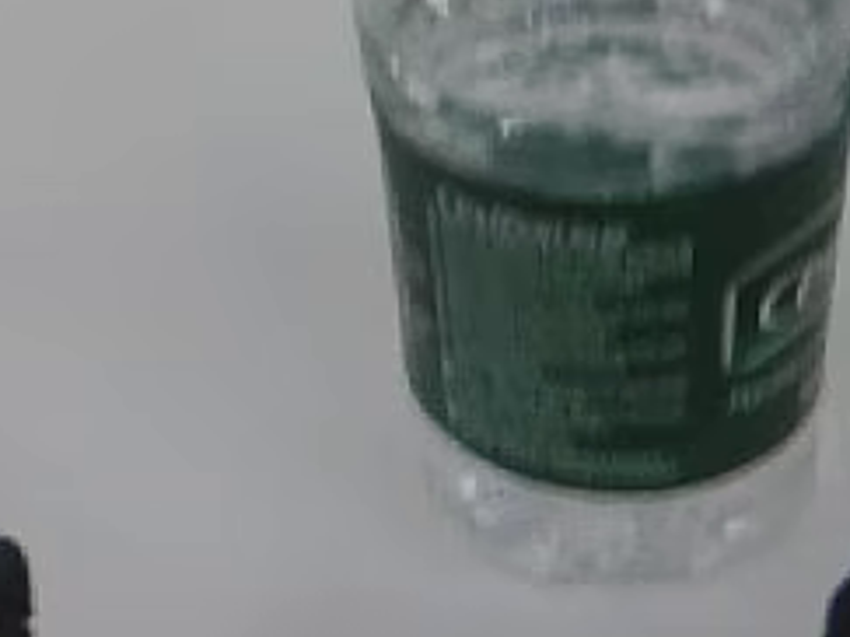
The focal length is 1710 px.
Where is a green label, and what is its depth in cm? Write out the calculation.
Location: (596, 341)
Edge pixels: (402, 316), (831, 284)
Size in pixels = √((831 - 402)² + (316 - 284)²) = 430 px
True size ≈ 5.8 cm
Distance = focal length × true size / size in pixels = 1710 × 5.8 / 430 = 23.1 cm
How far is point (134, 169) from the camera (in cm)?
34.5
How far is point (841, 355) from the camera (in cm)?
28.8
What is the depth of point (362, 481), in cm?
27.7
